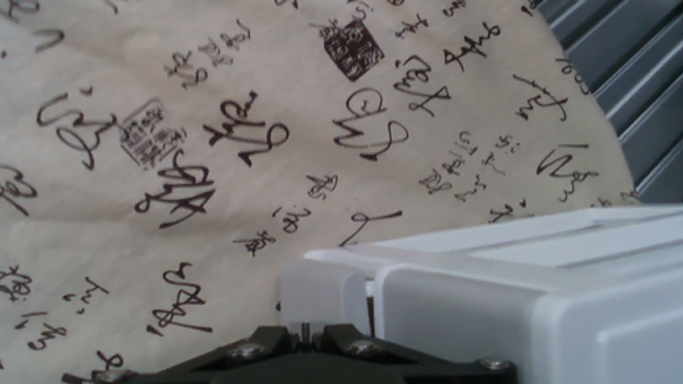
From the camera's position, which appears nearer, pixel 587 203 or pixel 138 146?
pixel 138 146

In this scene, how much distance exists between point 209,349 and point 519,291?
0.200 metres

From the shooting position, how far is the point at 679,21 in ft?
1.566

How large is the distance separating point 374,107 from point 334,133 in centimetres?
3.2

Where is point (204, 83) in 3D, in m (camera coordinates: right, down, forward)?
(-0.075, -0.059, 0.319)

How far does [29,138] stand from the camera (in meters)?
0.285

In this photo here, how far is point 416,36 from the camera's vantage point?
0.375 m

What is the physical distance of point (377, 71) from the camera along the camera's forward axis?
364mm

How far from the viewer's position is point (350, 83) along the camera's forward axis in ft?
1.167

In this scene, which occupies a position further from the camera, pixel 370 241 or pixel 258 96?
pixel 370 241

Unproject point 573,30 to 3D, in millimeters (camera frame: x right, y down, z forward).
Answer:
(167, -117, 435)

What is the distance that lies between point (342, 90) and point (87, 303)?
0.182 metres

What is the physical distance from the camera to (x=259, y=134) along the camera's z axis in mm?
332

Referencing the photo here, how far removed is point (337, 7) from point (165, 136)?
13.0 centimetres

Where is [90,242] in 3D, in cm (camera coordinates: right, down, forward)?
(-12.6, 2.5, 29.5)

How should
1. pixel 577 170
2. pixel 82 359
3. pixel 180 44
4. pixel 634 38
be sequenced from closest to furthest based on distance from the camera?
pixel 82 359 → pixel 180 44 → pixel 577 170 → pixel 634 38

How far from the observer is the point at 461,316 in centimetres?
17.9

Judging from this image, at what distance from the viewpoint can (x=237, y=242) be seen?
1.068 ft

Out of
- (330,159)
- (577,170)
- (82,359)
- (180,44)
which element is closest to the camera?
(82,359)

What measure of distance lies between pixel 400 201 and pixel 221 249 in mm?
113

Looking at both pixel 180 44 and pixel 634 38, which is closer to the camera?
pixel 180 44

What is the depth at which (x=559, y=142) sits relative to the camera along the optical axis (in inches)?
16.07
